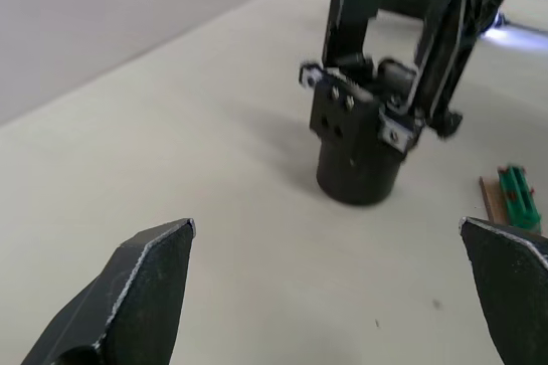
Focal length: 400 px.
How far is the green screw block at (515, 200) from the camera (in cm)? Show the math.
Real span: about 1.4 cm
Opposite edges: (506, 203), (532, 197)
Span in pixels = sqrt((532 - 506)^2 + (203 - 197)^2) = 27 px
Distance from the camera = focal length * real span / span in pixels = 400 * 1.4 / 27 = 20.7 cm
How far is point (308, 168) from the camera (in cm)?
25.2
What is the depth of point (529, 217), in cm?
21.8
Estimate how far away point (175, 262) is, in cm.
8.5
